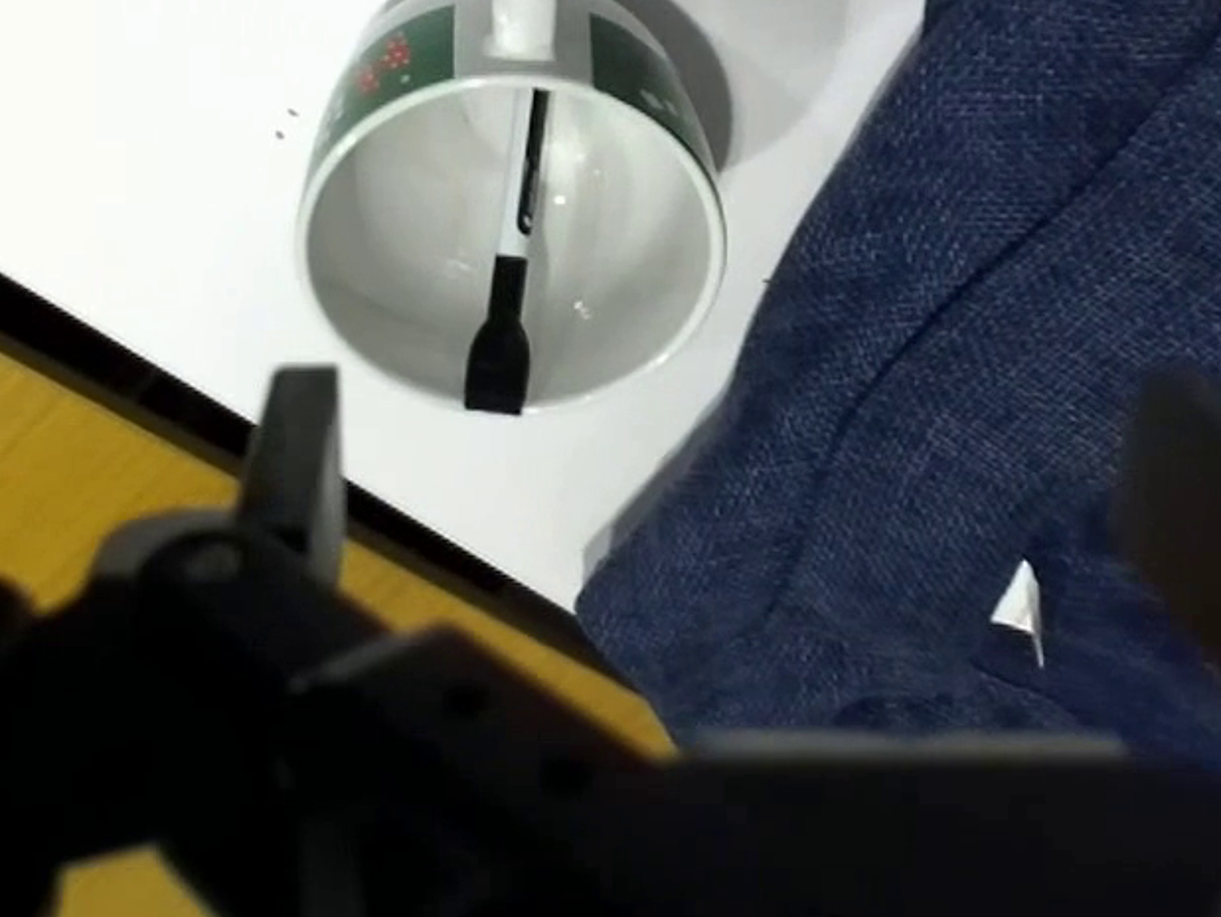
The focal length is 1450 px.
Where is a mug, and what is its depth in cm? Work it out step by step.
Location: (508, 234)
Edges: (384, 15), (622, 378)
Span in pixels = √((622 - 384)² + (378 - 15)²) = 434 px
True span ≈ 13.4 cm
Depth = focal length · true span / span in pixels = 1450 · 13.4 / 434 = 44.8 cm
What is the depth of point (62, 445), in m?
0.56
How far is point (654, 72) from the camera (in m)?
0.40
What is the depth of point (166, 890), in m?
0.73
